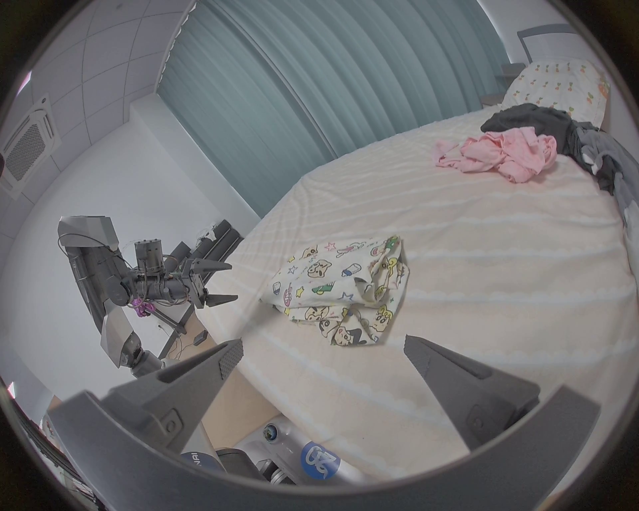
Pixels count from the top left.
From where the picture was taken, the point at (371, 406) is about 165 mm away.
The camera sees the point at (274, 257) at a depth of 623 mm.
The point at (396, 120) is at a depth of 1061 mm.
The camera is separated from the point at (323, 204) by 727 mm.
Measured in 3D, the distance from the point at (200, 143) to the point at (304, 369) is 2936 mm.
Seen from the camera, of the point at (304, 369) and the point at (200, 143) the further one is the point at (200, 143).
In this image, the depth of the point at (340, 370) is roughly 221 mm.
